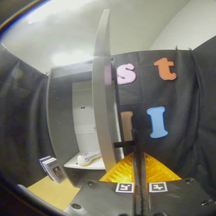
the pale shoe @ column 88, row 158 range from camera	52 centimeters.
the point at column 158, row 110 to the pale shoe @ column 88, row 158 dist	68 centimeters.
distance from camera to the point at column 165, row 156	78 centimeters.
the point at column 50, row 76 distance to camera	54 centimeters.
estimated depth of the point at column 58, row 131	56 centimeters.
